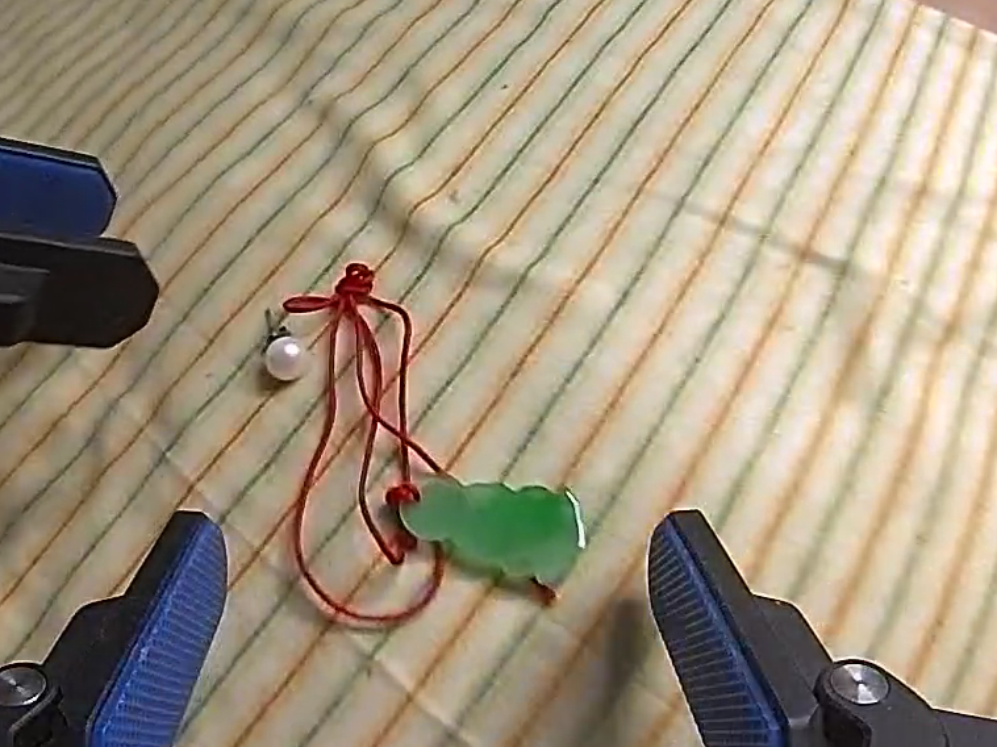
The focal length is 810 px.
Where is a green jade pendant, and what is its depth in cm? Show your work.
Pixel: (516, 534)
Opposite edges: (401, 513), (584, 542)
Span in the image = sqrt((584 - 401)^2 + (542 - 513)^2) = 185 px
Physical span ≈ 3.2 cm
Depth = focal length * physical span / span in the image = 810 * 3.2 / 185 = 14.0 cm
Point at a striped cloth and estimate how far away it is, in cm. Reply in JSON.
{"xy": [720, 226], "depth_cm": 16.2}
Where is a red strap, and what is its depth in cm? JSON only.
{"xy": [347, 303], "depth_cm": 16.1}
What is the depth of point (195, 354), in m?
0.159
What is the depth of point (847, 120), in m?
0.173
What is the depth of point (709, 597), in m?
0.093
